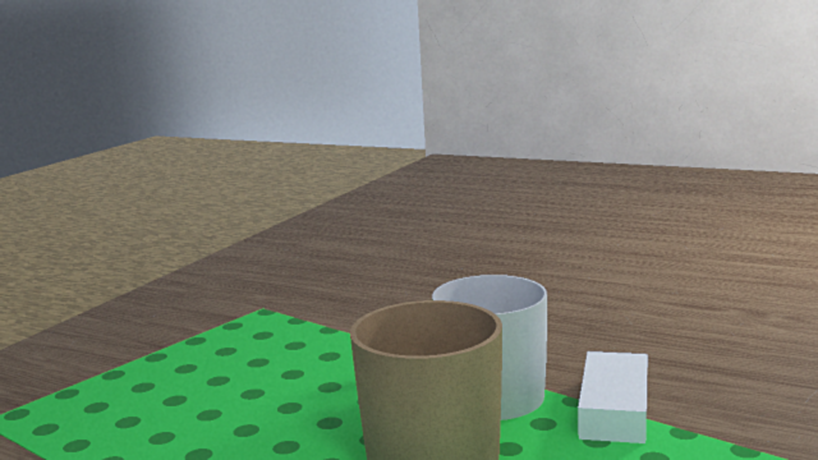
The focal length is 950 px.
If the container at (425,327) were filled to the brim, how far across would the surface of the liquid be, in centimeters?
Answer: ~8.7 centimeters
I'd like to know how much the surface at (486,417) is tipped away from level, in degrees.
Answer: ~87 degrees
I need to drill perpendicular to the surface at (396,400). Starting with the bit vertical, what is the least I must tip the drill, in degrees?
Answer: ~87 degrees
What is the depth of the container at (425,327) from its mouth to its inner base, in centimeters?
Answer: ~8.6 centimeters
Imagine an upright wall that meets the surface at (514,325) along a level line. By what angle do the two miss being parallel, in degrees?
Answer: ~0 degrees
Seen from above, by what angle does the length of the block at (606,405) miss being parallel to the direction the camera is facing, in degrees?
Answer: ~15 degrees
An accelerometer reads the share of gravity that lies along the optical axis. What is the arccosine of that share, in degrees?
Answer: ~74 degrees
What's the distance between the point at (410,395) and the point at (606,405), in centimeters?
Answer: ~14.4 centimeters
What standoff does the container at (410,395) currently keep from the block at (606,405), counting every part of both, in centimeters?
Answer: ~5.2 centimeters
